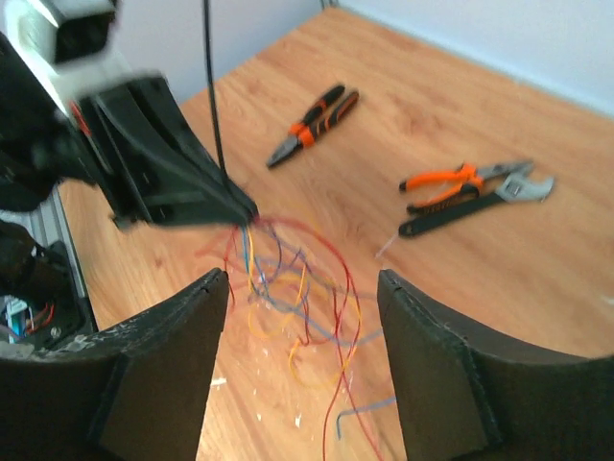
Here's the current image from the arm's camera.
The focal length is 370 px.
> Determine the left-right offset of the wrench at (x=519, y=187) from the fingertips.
26.7cm to the right
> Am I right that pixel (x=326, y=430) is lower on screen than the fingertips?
yes
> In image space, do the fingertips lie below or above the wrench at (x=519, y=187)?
below
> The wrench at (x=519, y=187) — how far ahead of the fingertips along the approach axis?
24.7cm
